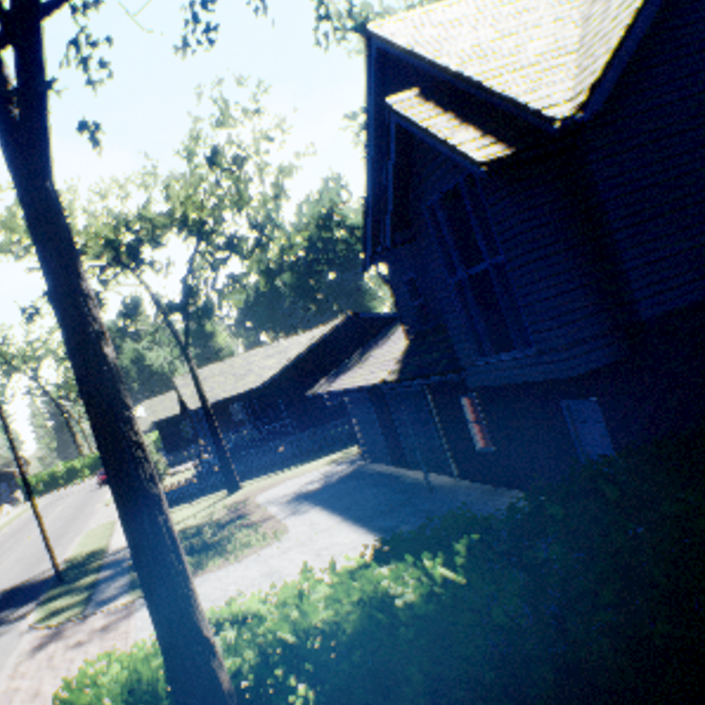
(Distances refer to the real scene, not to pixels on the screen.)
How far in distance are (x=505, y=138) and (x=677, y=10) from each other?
3.47 metres

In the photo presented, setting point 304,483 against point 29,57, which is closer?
point 29,57

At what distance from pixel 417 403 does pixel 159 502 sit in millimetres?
17197

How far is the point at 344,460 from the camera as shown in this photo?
3486 cm

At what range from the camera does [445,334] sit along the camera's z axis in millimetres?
19547

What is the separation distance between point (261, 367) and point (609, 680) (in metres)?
37.3

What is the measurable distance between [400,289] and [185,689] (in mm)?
16243

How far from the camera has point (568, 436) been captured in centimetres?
1639

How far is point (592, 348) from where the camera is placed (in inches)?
531

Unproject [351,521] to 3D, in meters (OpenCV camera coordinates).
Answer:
(-0.14, 4.91, 21.68)

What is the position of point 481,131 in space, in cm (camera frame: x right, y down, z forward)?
(203, -364, 1355)

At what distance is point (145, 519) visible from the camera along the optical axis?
7.25 metres

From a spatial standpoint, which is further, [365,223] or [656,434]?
[365,223]

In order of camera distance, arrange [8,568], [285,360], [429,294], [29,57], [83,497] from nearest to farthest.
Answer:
[29,57] → [429,294] → [8,568] → [285,360] → [83,497]

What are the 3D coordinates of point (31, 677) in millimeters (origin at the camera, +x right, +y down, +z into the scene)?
(-7152, 7290, 15496)

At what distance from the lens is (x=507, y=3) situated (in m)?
17.8

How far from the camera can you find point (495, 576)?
8.46 metres

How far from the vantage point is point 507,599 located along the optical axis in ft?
27.8

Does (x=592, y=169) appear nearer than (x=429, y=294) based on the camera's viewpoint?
Yes

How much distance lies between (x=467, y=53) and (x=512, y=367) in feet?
20.2

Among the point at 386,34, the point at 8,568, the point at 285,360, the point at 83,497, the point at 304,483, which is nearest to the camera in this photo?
the point at 386,34

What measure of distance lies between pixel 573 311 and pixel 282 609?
7.51 meters

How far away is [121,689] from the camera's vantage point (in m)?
7.37
